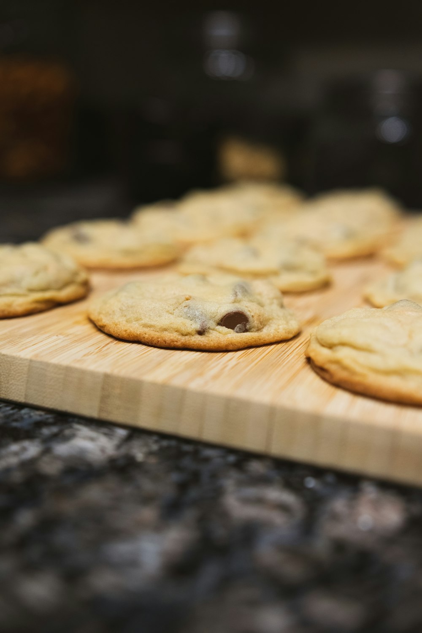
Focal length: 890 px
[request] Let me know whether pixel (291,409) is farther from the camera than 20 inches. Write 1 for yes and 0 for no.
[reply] 0
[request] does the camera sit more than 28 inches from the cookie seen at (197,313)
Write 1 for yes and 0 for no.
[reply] 0
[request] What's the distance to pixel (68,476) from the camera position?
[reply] Roughly 9.9 inches
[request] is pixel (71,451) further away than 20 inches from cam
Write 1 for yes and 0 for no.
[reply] 0
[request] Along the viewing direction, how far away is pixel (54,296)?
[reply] Roughly 13.8 inches
